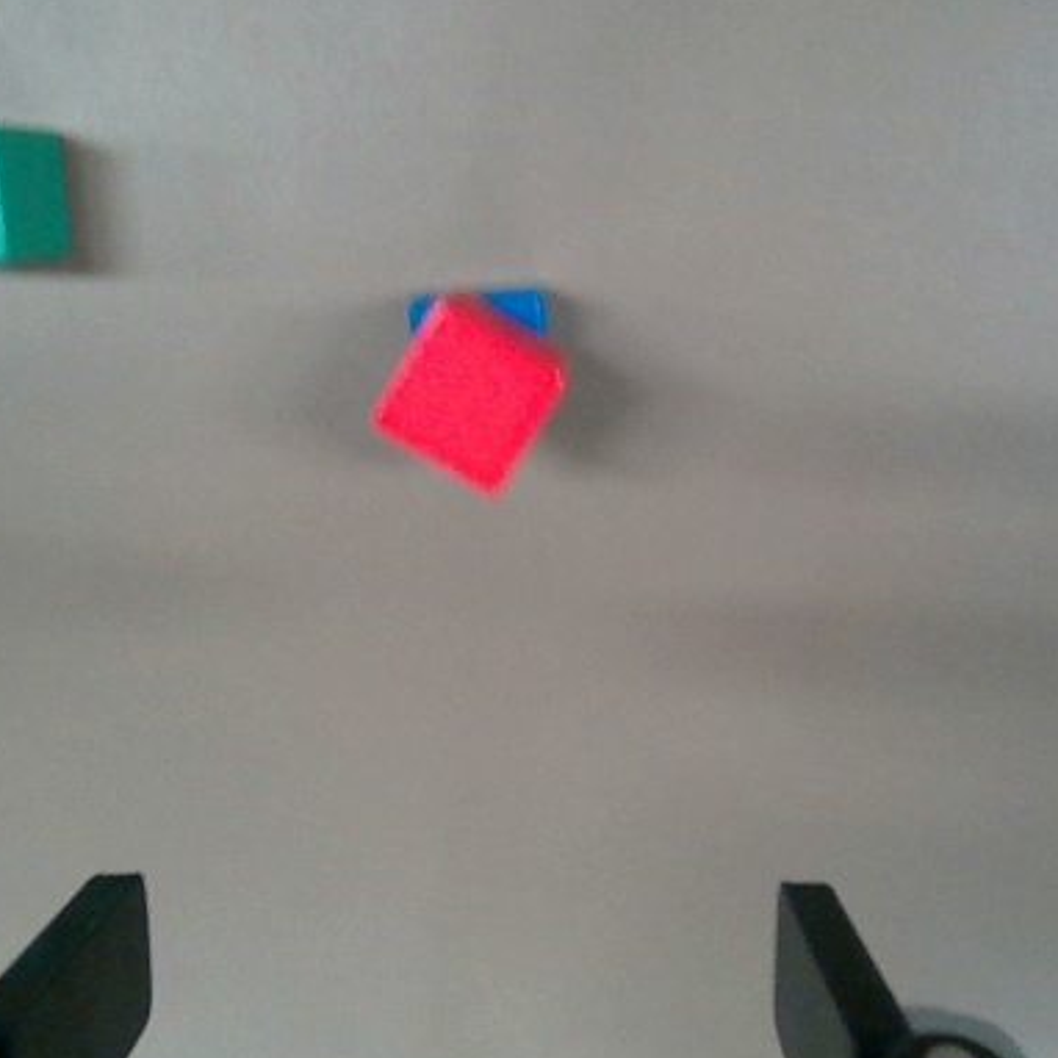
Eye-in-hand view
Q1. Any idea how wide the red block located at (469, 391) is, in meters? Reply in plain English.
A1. The red block located at (469, 391) measures 0.050 m across.

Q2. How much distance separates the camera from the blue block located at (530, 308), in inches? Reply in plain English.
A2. Seen from the camera, the blue block located at (530, 308) lies at a depth of 15.5 in.

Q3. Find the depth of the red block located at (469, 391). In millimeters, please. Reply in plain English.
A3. The camera is separated from the red block located at (469, 391) by 351 mm.

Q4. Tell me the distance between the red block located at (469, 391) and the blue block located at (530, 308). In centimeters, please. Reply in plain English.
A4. Measured point to point, the red block located at (469, 391) and the blue block located at (530, 308) are 5.9 cm apart.

